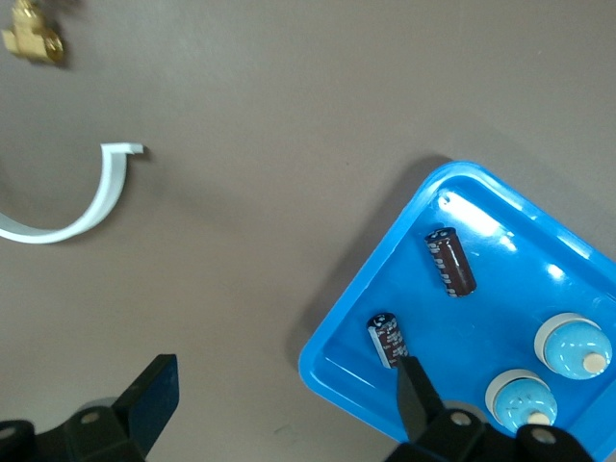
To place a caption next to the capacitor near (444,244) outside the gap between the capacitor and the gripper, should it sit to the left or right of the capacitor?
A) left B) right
B) right
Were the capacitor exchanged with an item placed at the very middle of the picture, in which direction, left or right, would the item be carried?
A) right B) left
A) right
